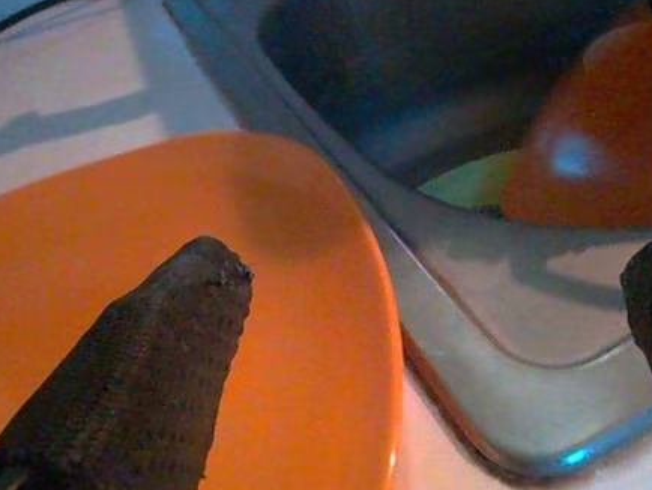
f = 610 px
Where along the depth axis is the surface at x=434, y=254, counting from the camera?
20.0 centimetres

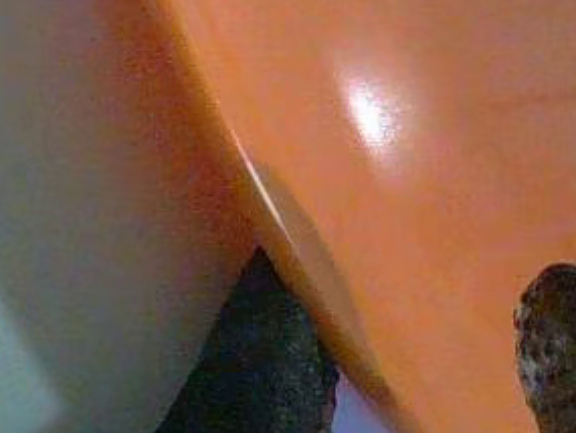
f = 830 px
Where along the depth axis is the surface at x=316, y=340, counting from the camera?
8.4 centimetres

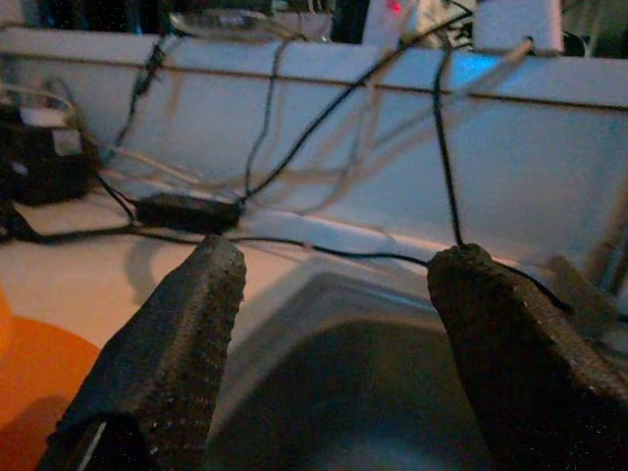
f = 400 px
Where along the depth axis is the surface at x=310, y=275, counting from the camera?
42.1 centimetres

